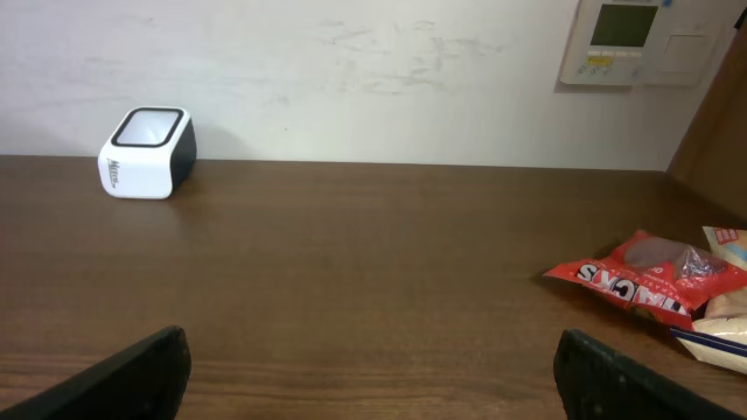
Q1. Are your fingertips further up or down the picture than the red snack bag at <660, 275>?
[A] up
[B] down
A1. B

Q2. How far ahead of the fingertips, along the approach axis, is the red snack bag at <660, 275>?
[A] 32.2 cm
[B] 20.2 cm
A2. B

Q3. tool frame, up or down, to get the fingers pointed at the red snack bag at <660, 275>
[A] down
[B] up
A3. A

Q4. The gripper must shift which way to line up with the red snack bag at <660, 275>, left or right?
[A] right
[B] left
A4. A

